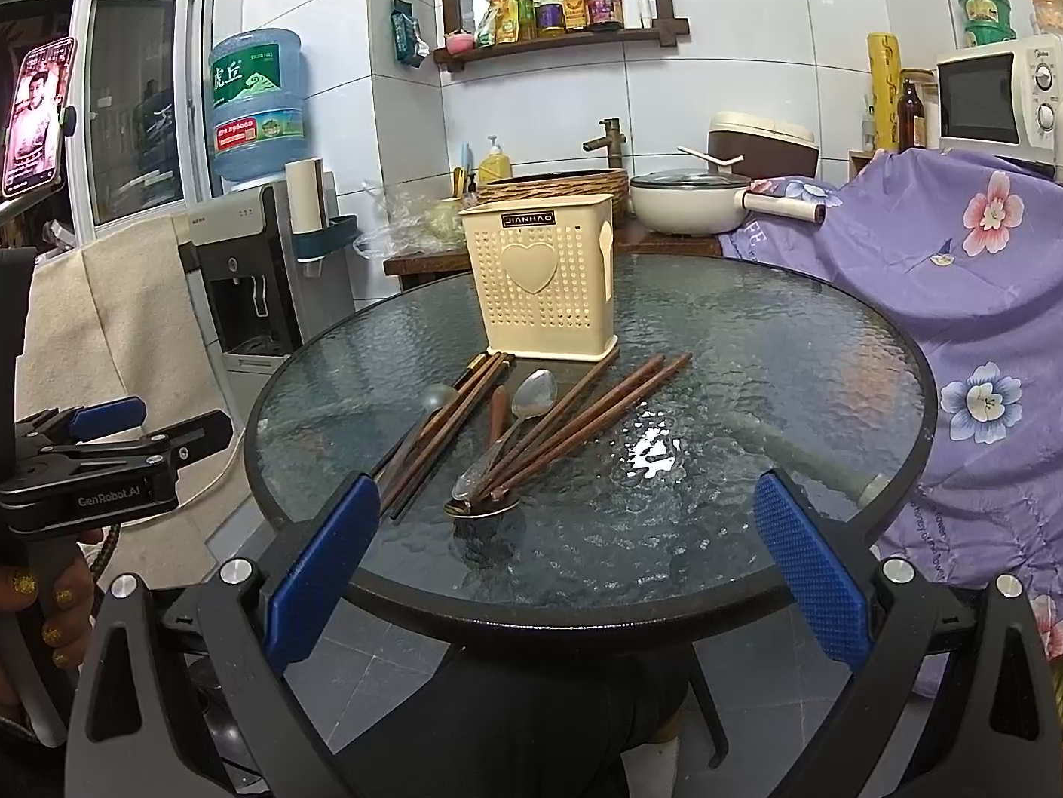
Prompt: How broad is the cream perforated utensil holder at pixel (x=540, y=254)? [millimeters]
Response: About 136 mm across.

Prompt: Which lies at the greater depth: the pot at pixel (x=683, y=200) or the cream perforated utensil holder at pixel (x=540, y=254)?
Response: The pot, it's more distant.

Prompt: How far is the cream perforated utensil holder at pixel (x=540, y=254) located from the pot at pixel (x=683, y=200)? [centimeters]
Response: Roughly 59.1 cm.

